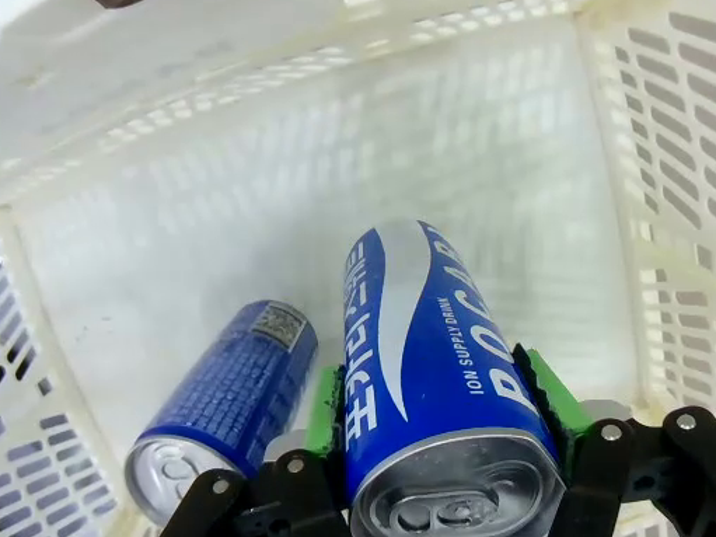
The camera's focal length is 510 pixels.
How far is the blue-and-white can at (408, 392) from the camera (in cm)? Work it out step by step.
Physical span ≈ 4.6 cm
Edge pixels: (344, 403), (520, 374)
Apparent span = √((520 − 344)² + (403 − 374)²) = 178 px
Depth = focal length × physical span / apparent span = 510 × 4.6 / 178 = 13.2 cm
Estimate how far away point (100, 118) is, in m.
0.153
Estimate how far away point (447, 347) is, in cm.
12.9
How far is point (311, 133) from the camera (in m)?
0.249
